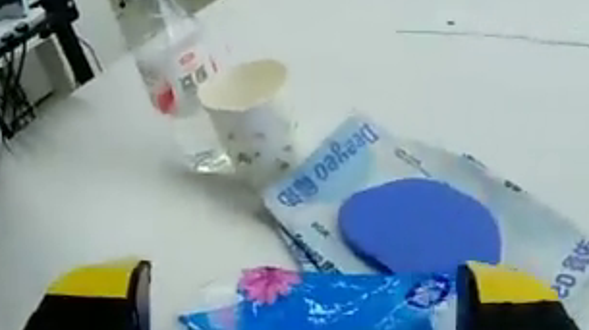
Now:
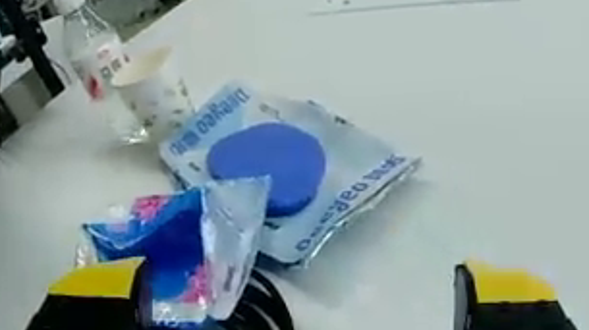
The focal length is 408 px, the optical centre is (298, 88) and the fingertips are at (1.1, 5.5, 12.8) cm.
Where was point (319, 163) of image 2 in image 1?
[493, 238]
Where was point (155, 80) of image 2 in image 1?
[266, 108]
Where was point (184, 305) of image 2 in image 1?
out of view
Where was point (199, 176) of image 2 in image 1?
[330, 244]
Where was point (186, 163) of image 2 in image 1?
[308, 223]
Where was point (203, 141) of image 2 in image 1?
[324, 192]
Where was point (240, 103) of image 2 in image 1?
[367, 143]
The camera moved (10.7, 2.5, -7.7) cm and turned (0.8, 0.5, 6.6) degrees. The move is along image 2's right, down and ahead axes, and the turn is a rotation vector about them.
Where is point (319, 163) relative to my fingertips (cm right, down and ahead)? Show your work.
Same point in image 1: (493, 238)
Lens distortion: too large to triangulate
Depth by eye ~ 28.0 cm
Right of the camera = (x - centre x) * depth / focal length = (319 - 298) * 28.0 / 408 = 1.4 cm
Down from the camera = (y - centre y) * depth / focal length = (163 - 88) * 28.0 / 408 = 5.1 cm
From the fingertips = (right, down, depth) - fingertips = (1.4, 5.1, 28.0) - (1.1, 5.5, 12.8) = (0.3, -0.4, 15.2) cm
Between the fingers? no
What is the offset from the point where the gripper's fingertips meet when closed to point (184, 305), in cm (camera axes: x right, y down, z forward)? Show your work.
Same point in image 1: out of view, so can't triangulate
Depth by eye ~ 19.1 cm
Right of the camera ~ -6.2 cm
Down from the camera ~ 11.7 cm
From the fingertips = (right, down, depth) - fingertips = (-6.2, 11.7, 19.1) - (1.1, 5.5, 12.8) = (-7.3, 6.2, 6.3) cm
Between the fingers? no
